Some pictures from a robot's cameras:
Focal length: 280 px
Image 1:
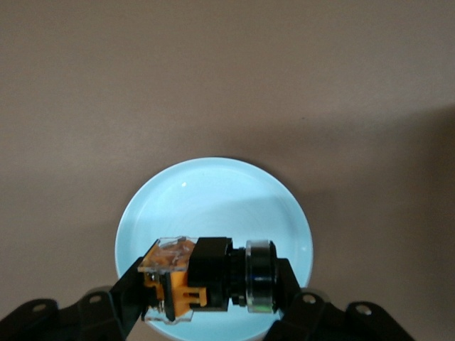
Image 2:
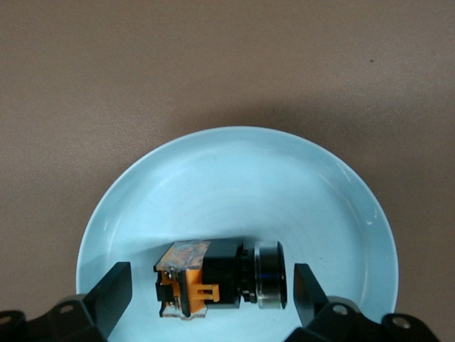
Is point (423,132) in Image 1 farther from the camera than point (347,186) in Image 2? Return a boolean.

true

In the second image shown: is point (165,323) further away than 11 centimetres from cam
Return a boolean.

true

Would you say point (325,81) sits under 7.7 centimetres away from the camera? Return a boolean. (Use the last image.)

false

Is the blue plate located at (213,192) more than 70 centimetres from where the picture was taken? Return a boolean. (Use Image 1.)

false

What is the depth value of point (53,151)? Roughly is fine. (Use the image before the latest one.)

26 centimetres

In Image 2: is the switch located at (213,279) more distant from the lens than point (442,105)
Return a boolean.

false

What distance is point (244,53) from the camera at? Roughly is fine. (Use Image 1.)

26 centimetres

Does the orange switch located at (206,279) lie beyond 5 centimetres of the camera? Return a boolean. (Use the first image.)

true

